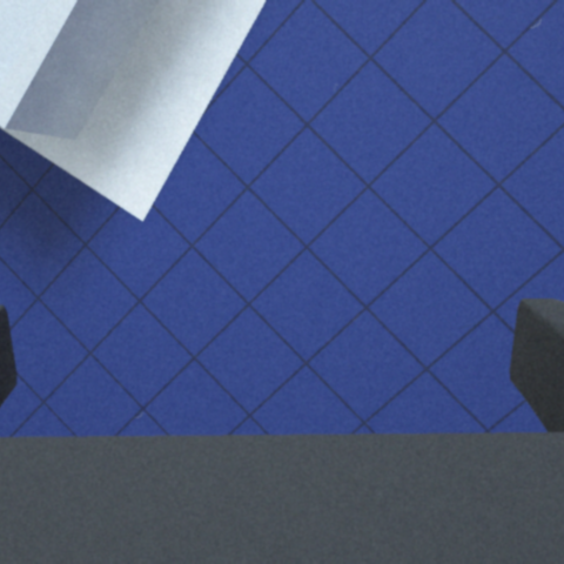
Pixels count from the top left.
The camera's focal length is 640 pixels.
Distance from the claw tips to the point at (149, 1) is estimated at 14.6 centimetres.
